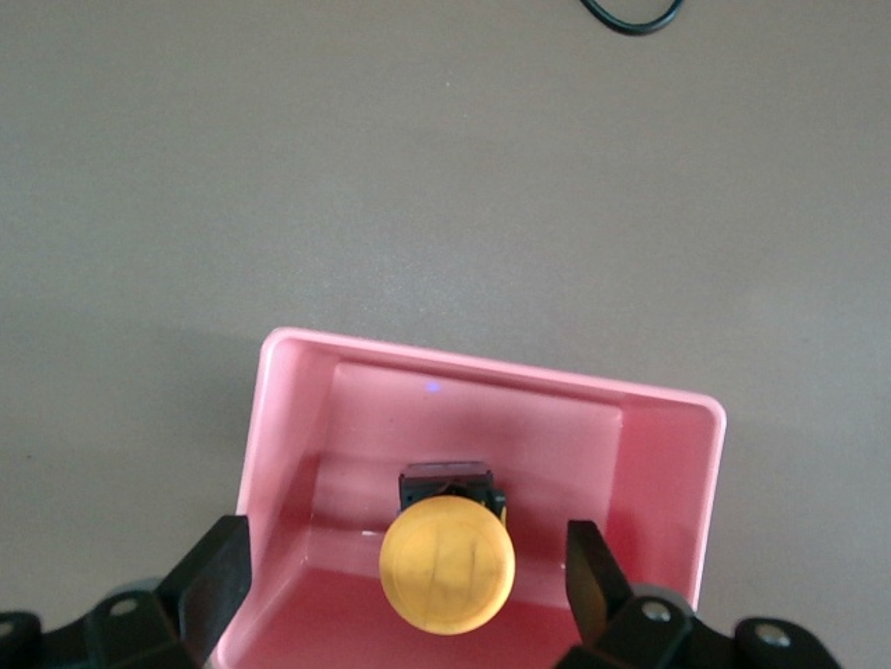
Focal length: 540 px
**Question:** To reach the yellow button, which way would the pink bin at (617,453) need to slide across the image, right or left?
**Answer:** left

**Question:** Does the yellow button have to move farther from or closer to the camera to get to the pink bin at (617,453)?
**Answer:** farther

